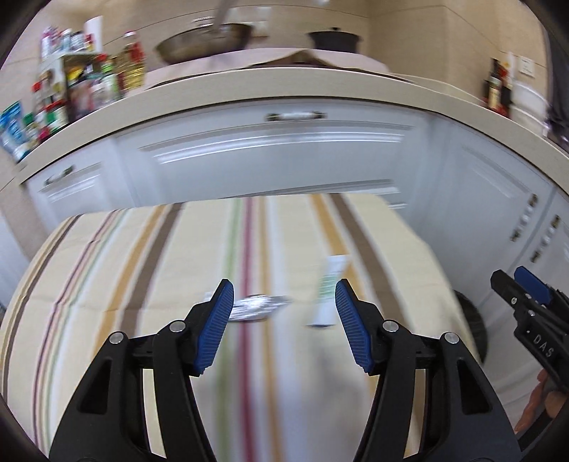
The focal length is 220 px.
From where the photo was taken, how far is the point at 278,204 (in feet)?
1.15

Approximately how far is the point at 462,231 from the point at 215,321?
626 mm

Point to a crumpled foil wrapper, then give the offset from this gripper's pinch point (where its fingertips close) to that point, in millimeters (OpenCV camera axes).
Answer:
(258, 307), offset (-25, 38, 65)

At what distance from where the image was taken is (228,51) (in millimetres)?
439

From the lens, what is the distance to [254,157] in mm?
445

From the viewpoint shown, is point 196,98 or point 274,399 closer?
point 274,399

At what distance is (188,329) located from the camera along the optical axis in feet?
0.24

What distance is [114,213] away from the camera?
35.8 cm

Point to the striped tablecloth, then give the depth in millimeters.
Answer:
(142,256), 265 millimeters

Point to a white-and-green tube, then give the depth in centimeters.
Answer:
(329, 291), 20.9 centimeters

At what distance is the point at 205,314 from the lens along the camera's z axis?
0.08m

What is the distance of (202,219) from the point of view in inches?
12.90

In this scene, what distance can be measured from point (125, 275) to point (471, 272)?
2.439ft

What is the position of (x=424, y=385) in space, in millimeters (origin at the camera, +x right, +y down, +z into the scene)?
(123, 138, 128)

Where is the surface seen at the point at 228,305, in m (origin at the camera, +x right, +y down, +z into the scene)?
(-0.030, 0.040, 0.109)

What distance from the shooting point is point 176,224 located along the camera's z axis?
0.32 m

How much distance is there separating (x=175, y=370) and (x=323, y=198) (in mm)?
344

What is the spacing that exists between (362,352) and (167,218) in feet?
1.16

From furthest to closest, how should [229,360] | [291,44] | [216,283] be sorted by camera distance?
[291,44]
[216,283]
[229,360]

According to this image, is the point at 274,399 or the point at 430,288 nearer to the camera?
the point at 274,399
